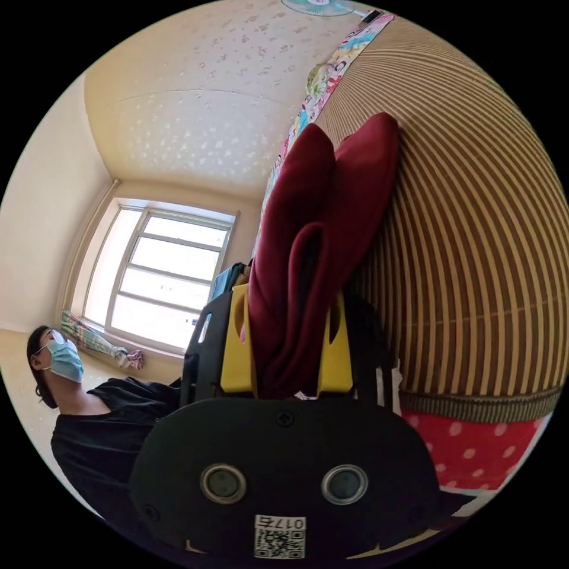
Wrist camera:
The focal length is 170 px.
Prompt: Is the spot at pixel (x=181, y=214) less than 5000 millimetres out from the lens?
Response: Yes

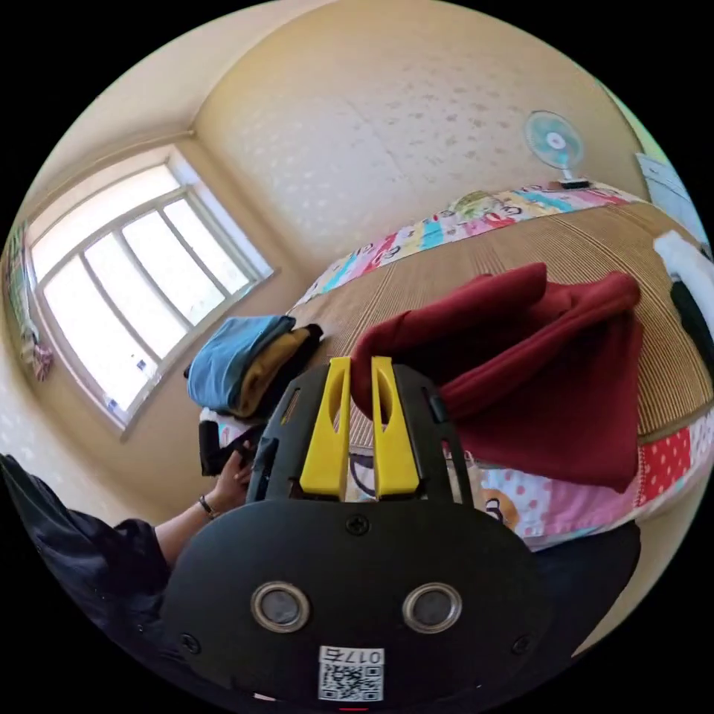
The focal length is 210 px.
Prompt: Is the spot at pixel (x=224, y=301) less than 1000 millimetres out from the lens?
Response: No

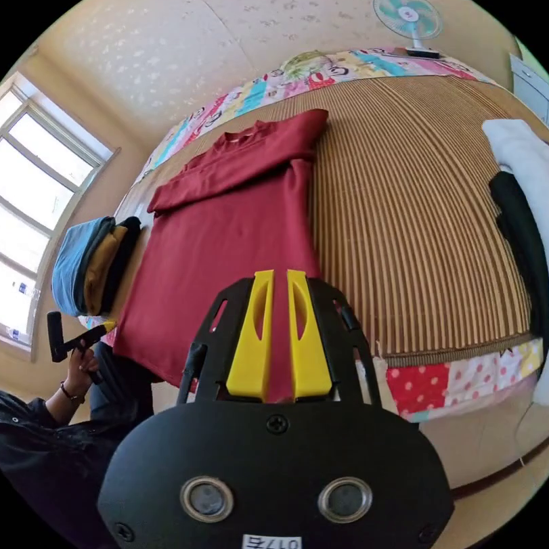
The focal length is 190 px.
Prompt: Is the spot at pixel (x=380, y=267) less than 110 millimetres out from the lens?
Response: No

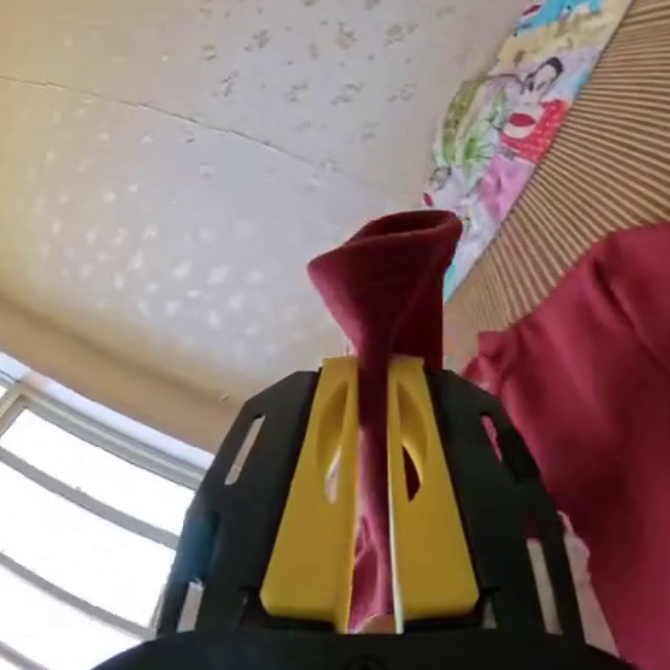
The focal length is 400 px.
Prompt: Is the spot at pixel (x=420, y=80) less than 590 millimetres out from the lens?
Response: No

